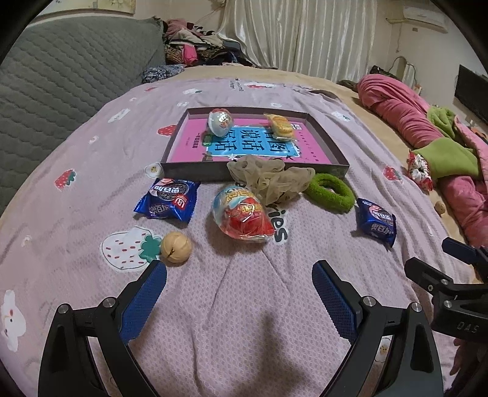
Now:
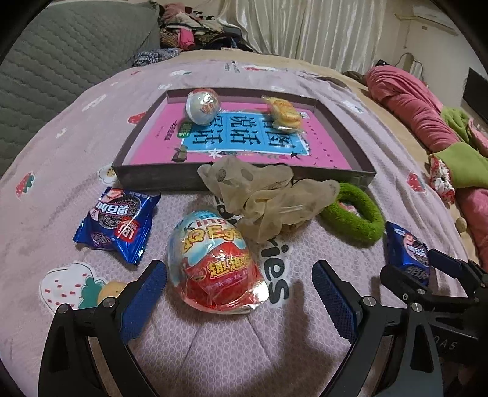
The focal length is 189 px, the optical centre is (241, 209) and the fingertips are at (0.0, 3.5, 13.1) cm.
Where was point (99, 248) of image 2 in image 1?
[154, 217]
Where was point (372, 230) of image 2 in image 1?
[344, 201]
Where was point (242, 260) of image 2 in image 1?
[258, 206]
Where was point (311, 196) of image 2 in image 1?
[295, 175]
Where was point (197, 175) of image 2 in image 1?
[225, 168]
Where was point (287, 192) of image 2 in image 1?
[282, 174]
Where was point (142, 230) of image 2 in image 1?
[190, 202]
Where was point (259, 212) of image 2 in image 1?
[266, 183]
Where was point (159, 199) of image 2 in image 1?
[199, 185]
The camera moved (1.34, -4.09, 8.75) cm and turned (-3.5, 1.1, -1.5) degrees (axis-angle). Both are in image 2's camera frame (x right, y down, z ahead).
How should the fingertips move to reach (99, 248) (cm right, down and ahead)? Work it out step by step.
In image 1: (154, 217)
Lens distortion: too large to triangulate
Estimated depth ≈ 13.0 cm
Right of the camera ≈ -12.6 cm
Down from the camera ≈ 3.5 cm
Offset = (right, down, depth) − fingertips = (-12.6, 3.5, 13.0) − (0.0, 3.5, 13.1) = (-12.6, 0.0, -0.1) cm
Between the fingers? no
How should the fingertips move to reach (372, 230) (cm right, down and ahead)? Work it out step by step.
In image 1: (344, 201)
Lens distortion: too large to triangulate
Estimated depth ≈ 14.0 cm
Right of the camera ≈ 11.9 cm
Down from the camera ≈ 1.9 cm
Offset = (right, down, depth) − fingertips = (11.9, 1.9, 14.0) − (0.0, 3.5, 13.1) = (11.9, -1.6, 0.9) cm
Between the fingers? no
